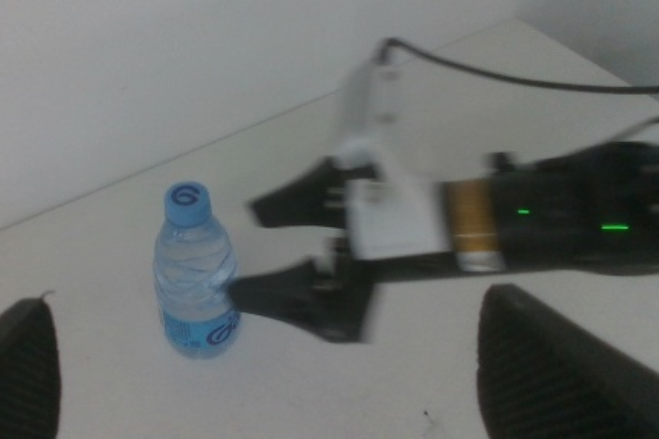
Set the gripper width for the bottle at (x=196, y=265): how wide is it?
6.0 cm
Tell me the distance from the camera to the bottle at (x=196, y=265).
48.4 cm
